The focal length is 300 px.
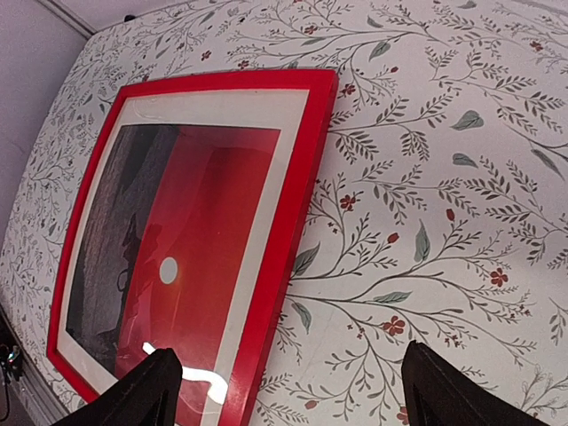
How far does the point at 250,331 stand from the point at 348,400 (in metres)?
0.098

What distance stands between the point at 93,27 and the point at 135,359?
2.664 feet

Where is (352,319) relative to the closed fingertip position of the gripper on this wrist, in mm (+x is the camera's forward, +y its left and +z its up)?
(128, -51, -32)

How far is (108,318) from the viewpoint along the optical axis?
30.0cm

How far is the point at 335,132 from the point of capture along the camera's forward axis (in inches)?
10.45

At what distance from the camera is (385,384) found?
0.198 meters

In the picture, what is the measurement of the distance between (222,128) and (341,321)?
0.713 feet

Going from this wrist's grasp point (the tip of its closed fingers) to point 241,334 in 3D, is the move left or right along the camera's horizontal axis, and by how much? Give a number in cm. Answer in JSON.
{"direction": "left", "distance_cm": 3.8}

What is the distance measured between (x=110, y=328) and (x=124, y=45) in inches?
19.99

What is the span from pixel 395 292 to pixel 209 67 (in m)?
0.337

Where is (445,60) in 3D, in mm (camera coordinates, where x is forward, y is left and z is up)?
(244, -156, 148)

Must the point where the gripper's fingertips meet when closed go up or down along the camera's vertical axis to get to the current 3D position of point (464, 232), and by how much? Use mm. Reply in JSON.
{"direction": "up", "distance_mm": 36}

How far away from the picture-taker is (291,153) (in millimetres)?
262

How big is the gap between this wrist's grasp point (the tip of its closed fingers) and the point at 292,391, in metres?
0.161

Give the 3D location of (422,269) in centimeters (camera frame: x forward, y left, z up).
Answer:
(21.2, -10.5, -4.4)

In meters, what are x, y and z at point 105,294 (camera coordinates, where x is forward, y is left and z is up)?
(0.310, 0.216, -0.099)

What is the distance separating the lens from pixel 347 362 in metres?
0.213

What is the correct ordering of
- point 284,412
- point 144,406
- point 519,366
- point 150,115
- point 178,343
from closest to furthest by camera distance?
1. point 144,406
2. point 519,366
3. point 284,412
4. point 178,343
5. point 150,115

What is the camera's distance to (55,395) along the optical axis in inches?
12.84

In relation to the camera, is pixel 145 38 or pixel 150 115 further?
pixel 145 38

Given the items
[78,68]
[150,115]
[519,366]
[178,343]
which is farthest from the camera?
[78,68]

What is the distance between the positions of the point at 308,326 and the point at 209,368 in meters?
0.098

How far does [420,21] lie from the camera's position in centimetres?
26.3

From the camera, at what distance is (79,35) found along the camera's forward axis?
1.944 ft

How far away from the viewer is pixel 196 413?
23.2 centimetres

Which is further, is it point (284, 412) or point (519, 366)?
point (284, 412)

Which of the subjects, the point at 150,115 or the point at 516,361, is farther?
the point at 150,115
